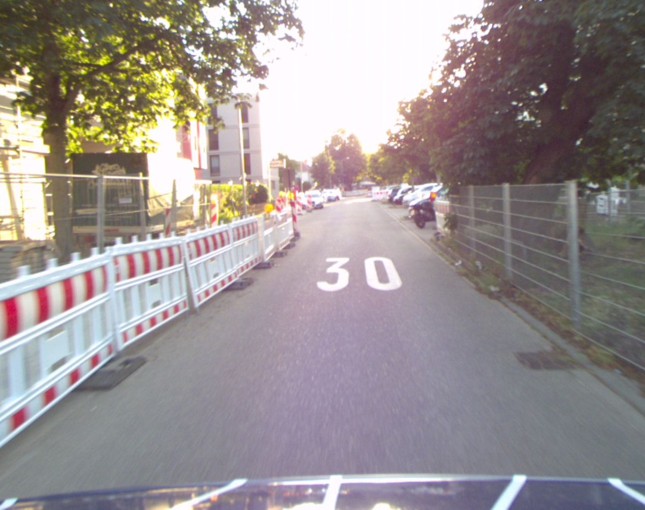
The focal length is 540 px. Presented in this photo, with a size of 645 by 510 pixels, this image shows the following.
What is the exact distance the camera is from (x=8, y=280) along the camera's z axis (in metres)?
8.45

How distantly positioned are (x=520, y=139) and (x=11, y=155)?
1515 centimetres

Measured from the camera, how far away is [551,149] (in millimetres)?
10123

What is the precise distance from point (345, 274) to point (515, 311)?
14.2 ft

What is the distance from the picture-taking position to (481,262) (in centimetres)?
987

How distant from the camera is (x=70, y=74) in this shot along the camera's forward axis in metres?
11.1

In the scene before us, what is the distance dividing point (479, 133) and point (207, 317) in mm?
5761

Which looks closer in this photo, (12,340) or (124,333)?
(12,340)

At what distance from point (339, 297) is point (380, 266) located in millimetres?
2984

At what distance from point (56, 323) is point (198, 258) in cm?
368

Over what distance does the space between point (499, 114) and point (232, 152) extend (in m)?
54.1

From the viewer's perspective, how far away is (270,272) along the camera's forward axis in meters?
11.6

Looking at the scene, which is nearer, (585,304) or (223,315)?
(585,304)

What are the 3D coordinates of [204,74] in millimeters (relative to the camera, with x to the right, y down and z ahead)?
(-2438, -3750, 11024)

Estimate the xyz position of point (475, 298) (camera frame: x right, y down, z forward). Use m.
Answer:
(2.30, 0.63, 8.18)

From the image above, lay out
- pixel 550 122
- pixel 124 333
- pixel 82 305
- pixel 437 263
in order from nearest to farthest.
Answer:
pixel 82 305
pixel 124 333
pixel 550 122
pixel 437 263

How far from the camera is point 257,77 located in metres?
11.5

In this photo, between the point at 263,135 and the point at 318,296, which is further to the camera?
the point at 263,135

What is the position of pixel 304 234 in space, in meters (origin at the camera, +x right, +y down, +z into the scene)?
(-0.65, -0.83, 20.71)

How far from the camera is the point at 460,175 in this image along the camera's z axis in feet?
33.0

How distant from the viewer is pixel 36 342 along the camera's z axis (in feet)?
13.2

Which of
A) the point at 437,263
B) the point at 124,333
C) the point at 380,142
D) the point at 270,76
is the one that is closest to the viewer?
the point at 124,333

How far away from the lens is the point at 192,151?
39550 mm
